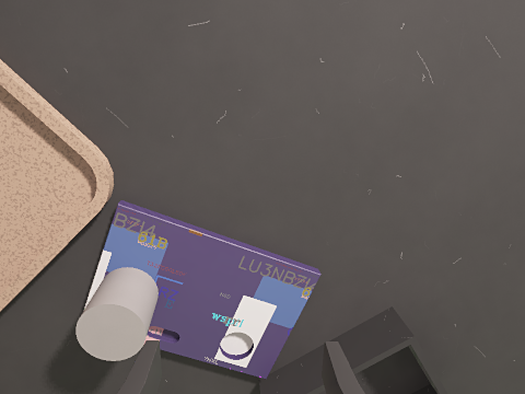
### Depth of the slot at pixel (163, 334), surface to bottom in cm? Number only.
0.5

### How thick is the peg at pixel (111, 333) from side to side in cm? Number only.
4.1

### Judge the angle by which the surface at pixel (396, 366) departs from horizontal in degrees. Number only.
0

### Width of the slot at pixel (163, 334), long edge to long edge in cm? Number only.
1.1

